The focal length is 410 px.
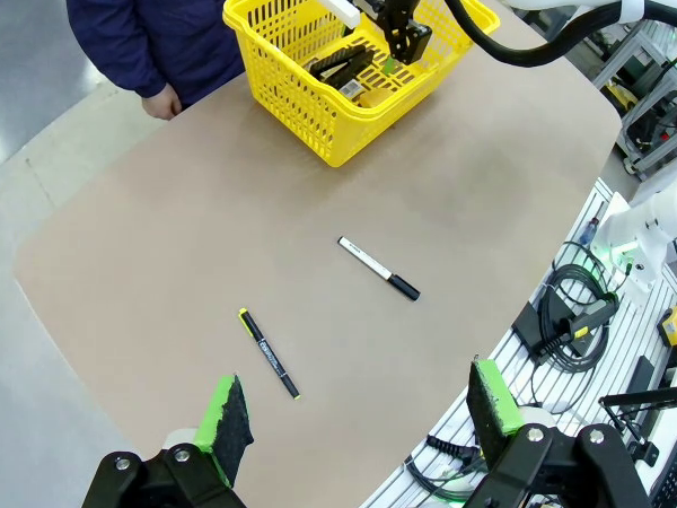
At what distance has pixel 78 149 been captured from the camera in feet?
4.772

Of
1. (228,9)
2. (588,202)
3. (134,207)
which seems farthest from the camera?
(588,202)

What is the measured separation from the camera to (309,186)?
1.936ft

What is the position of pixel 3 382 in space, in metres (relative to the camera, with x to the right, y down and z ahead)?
(-1.265, 0.488, 1.117)

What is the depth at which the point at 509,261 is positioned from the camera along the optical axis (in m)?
0.615

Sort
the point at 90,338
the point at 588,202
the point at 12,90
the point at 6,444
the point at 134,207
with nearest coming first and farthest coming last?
1. the point at 90,338
2. the point at 134,207
3. the point at 588,202
4. the point at 6,444
5. the point at 12,90

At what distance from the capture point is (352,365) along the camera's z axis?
52.2 cm

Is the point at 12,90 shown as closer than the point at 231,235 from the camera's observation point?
No

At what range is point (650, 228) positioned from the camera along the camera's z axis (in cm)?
71.8

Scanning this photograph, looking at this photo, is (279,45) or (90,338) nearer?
(90,338)

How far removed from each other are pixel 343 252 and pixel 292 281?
0.271 feet

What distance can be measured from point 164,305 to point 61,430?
1133 mm

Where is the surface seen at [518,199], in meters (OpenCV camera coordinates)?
(0.312, -0.094, 0.657)

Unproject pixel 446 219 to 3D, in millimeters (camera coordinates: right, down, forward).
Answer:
(167, -53, 616)

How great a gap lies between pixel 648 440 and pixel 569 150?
67.1 centimetres

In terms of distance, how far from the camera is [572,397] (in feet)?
2.358

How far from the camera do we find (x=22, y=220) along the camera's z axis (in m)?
1.317

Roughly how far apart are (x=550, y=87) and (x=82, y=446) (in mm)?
1765

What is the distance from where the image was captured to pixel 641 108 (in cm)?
172.1

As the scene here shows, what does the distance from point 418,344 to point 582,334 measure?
42.3 cm

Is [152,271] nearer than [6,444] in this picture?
Yes

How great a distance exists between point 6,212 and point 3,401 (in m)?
0.776

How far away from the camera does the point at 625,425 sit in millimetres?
656
